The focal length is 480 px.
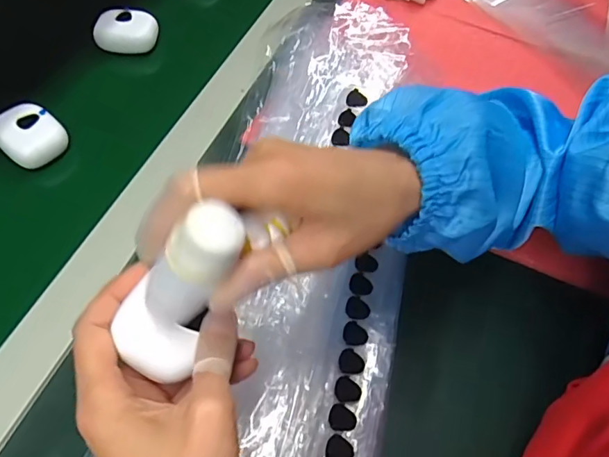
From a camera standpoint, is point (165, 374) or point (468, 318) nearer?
point (165, 374)

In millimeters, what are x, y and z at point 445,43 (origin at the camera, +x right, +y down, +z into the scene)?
(149, -196, 493)

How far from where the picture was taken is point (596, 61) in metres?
0.501

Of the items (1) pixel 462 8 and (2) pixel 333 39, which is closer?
(2) pixel 333 39

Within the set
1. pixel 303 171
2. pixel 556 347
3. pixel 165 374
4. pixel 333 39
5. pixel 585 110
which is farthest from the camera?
pixel 333 39

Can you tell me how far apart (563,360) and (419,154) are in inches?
8.69

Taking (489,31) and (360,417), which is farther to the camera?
(489,31)

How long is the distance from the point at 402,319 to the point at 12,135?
345 mm

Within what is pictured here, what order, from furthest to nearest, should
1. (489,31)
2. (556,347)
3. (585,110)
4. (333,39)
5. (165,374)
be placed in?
(489,31)
(333,39)
(556,347)
(585,110)
(165,374)

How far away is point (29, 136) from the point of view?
1.317 feet

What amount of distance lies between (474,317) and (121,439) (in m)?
0.263

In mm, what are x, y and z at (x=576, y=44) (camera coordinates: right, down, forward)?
(300, -203, 509)

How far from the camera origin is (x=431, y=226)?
0.243 meters

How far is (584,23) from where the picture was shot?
0.515 metres

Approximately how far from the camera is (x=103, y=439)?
7.74 inches

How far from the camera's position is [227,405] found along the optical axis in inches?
7.89

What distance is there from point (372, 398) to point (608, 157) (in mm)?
208

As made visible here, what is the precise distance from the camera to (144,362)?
0.221 metres

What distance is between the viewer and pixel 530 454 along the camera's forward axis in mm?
295

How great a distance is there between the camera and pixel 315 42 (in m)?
0.408

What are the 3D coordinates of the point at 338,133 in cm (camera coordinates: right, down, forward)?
(2.8, -8.0, 39.3)

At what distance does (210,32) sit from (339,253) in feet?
1.596

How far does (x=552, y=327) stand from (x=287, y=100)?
0.278m
